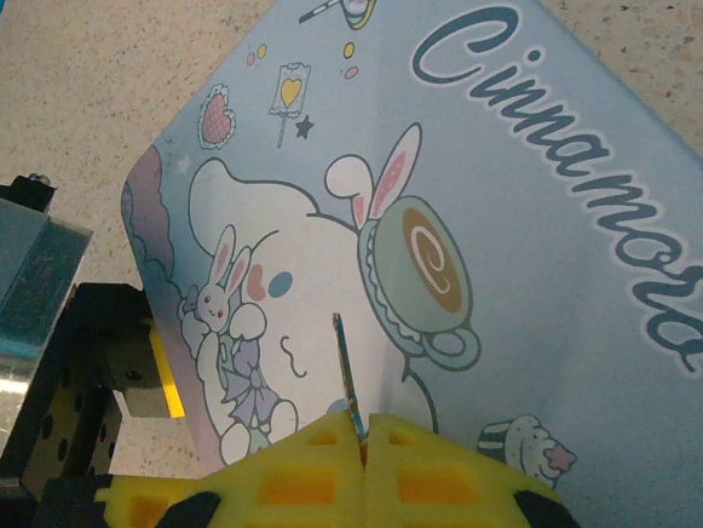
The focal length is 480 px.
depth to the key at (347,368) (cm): 10.3
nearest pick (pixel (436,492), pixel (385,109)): pixel (436,492)
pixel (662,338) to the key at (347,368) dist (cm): 5.9
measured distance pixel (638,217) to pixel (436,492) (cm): 5.5
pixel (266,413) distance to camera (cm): 11.4
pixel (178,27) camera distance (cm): 28.7
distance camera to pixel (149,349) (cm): 16.5
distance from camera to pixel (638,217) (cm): 7.7
